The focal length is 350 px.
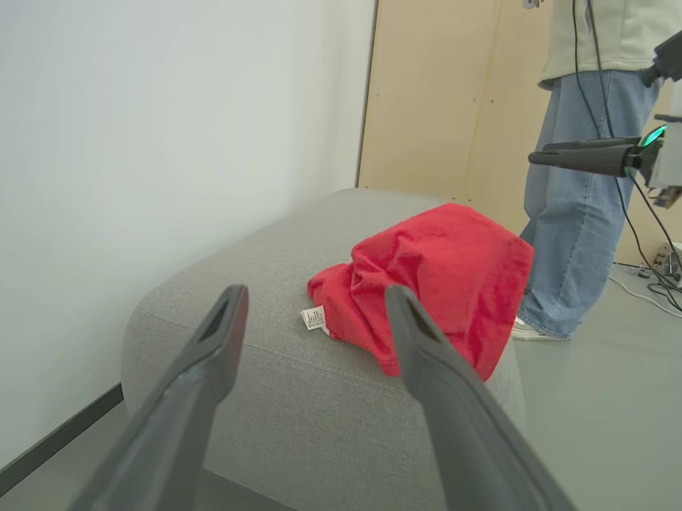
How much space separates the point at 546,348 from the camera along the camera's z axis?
109.0cm

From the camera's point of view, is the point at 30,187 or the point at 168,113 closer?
the point at 30,187

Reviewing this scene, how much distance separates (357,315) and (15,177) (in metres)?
0.551

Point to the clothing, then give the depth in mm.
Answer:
(452, 269), 388 mm

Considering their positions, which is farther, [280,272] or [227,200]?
[227,200]

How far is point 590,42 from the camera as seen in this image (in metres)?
0.859

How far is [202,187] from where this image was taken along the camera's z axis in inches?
34.06

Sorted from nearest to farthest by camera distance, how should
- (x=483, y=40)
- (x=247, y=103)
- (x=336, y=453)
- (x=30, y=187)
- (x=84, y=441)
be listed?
1. (x=336, y=453)
2. (x=30, y=187)
3. (x=84, y=441)
4. (x=247, y=103)
5. (x=483, y=40)

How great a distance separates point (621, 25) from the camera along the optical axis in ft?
2.623

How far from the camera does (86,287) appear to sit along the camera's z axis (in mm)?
624

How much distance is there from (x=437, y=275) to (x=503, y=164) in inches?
70.81

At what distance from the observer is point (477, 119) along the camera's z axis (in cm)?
189.4

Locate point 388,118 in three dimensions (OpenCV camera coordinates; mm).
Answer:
(273, -782, 2007)

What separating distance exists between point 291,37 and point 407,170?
3.651 feet

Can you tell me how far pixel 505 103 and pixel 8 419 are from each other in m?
2.216

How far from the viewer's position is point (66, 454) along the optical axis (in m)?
0.606

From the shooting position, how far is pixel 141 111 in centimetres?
66.1

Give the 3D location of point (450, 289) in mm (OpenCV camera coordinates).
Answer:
(121, 38, 382)
